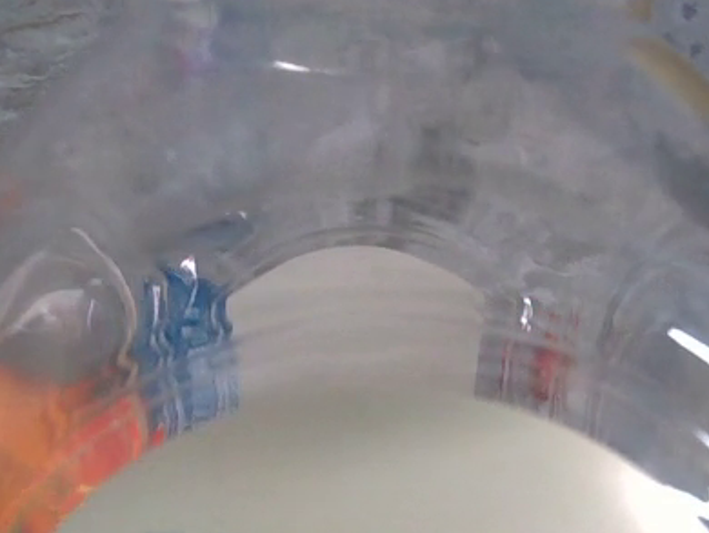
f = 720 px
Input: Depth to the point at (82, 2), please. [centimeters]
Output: That's 41.0 centimeters.
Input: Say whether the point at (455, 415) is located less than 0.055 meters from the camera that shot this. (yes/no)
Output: yes
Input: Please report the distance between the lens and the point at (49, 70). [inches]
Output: Its depth is about 14.9 inches.
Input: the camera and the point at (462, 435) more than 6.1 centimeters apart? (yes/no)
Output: no
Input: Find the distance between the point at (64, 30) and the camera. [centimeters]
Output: Close to 39.6 centimeters.
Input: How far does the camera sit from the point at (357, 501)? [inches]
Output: The camera is 1.4 inches from the point at (357, 501).
